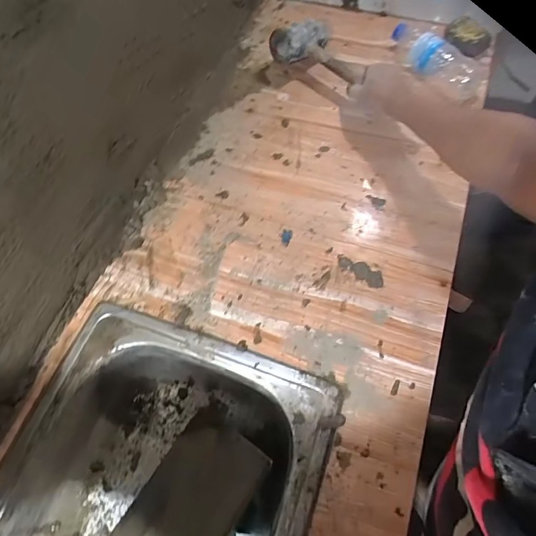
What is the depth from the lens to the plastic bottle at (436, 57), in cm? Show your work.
Opposite edges: (391, 34), (480, 87)
Physical size across the view ≈ 19.7 cm
Apparent size = sqrt((480 - 391)^2 + (87 - 34)^2) = 104 px
Focal length ≈ 390 px
Distance from the camera = focal length * physical size / apparent size = 390 * 19.7 / 104 = 73.9 cm
